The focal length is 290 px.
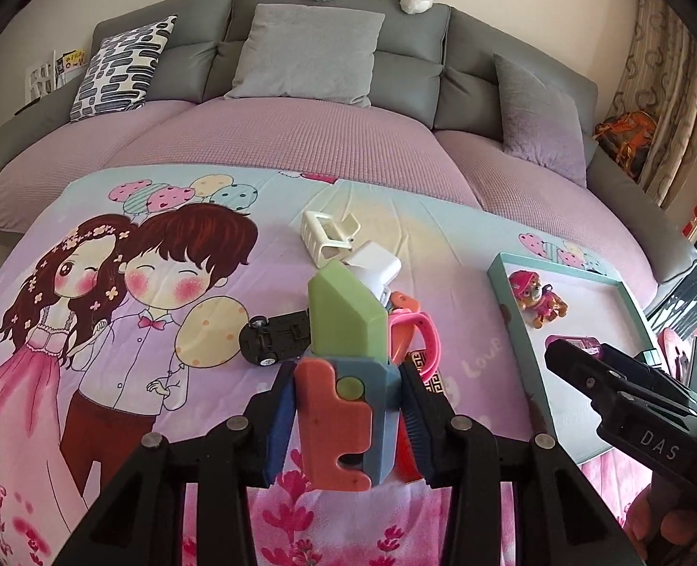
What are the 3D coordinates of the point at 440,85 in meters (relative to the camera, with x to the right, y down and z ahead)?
(0.319, -0.688, 0.801)

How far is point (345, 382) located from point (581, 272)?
38.9cm

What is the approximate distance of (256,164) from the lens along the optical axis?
413 mm

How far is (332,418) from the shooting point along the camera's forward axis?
0.10 m

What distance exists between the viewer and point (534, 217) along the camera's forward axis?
49.3 centimetres

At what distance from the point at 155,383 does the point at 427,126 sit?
100.1cm

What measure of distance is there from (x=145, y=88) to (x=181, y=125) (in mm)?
457

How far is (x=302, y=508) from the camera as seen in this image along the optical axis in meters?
0.14

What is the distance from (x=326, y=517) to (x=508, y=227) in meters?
0.44

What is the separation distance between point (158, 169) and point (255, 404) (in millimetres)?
432

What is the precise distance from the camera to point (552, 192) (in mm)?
575

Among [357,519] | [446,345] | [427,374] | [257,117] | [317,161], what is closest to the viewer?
[357,519]

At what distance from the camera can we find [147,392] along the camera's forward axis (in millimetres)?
162

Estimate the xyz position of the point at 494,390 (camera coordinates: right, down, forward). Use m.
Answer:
(0.125, 0.091, 0.214)

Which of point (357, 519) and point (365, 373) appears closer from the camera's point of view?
point (365, 373)

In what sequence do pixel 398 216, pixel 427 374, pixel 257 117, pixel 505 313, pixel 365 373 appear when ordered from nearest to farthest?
pixel 365 373
pixel 427 374
pixel 505 313
pixel 398 216
pixel 257 117

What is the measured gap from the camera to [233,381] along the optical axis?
18.6 centimetres

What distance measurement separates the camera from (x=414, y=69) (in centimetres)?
75.2

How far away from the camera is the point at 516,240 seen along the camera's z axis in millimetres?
376

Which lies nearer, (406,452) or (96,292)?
(406,452)

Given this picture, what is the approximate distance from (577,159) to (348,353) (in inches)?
43.72

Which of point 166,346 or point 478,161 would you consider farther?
point 478,161

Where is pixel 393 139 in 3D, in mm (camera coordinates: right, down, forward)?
(96, -308, 564)
